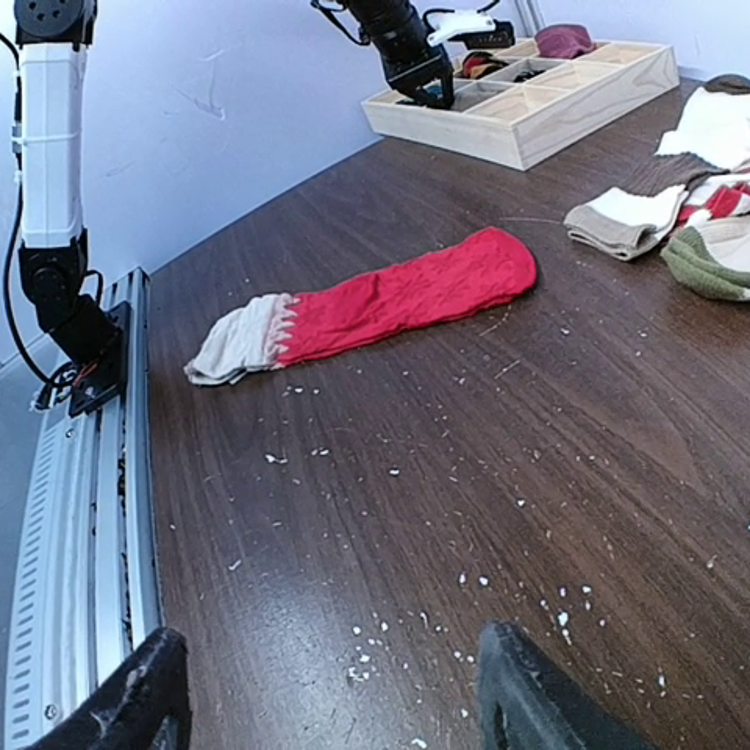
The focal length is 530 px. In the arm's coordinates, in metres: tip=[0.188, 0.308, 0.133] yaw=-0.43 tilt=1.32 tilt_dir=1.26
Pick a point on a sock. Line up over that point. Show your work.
Sock: pixel (742, 257)
Where the gripper would land: (467, 745)
Error right in the image ≈ 0.223 m
Error up in the image ≈ 0.192 m
Image right, in the arm's axes = (cos(yaw), sin(yaw)) = (cos(-0.43), sin(-0.43)) = (0.909, -0.417)
Image up, in the arm's axes = (-sin(yaw), cos(yaw)) = (0.417, 0.909)
Move = error right * image right + error up * image up = 0.223 * (0.909, -0.417) + 0.192 * (0.417, 0.909) = (0.283, 0.082) m
Target = tip + move = (0.188, 0.308) + (0.283, 0.082) = (0.471, 0.390) m
Distance to move = sqrt(0.283^2 + 0.082^2) = 0.295 m
Lined up before moving (within 0.02 m)? 0.295 >= 0.02, so no
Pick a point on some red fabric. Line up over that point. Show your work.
Red fabric: pixel (471, 277)
Where the gripper would land: (467, 745)
Error right in the image ≈ 0.061 m
Error up in the image ≈ 0.278 m
Image right, in the arm's axes = (cos(yaw), sin(yaw)) = (cos(-0.43), sin(-0.43)) = (0.909, -0.417)
Image up, in the arm's axes = (-sin(yaw), cos(yaw)) = (0.417, 0.909)
Move = error right * image right + error up * image up = 0.061 * (0.909, -0.417) + 0.278 * (0.417, 0.909) = (0.171, 0.227) m
Target = tip + move = (0.188, 0.308) + (0.171, 0.227) = (0.359, 0.535) m
Distance to move = sqrt(0.171^2 + 0.227^2) = 0.284 m
Lined up before moving (within 0.02 m)? 0.284 >= 0.02, so no
